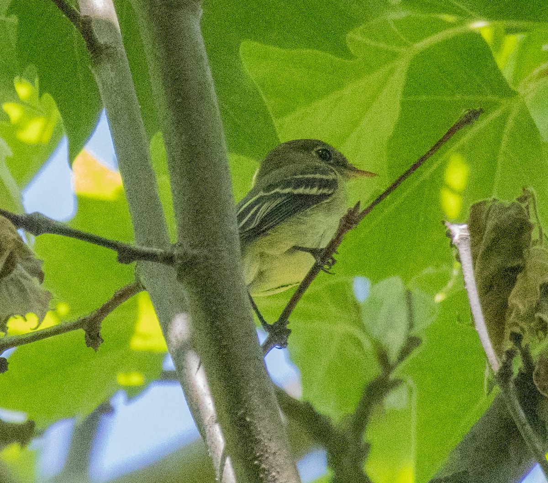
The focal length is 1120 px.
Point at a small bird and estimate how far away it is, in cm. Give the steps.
Position in the image: (292, 213)
Edges: (252, 295), (325, 142)
Apparent size = sqrt((325 - 252)^2 + (295 - 142)^2) = 170 px
Real size ≈ 5.2 cm
Depth = focal length * real size / apparent size = 1120 * 5.2 / 170 = 34.3 cm
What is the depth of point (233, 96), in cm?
28.4
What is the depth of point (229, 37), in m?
0.29
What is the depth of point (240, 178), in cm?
31.3
